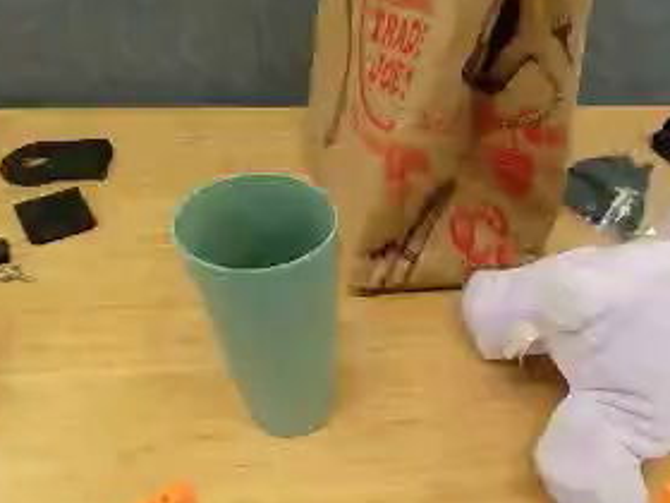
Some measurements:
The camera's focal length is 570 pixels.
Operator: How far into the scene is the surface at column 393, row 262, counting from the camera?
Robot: 513 millimetres.
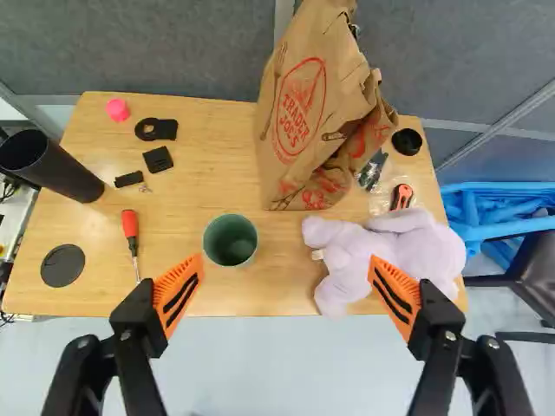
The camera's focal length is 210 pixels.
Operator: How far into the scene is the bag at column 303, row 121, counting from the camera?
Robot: 415 millimetres.
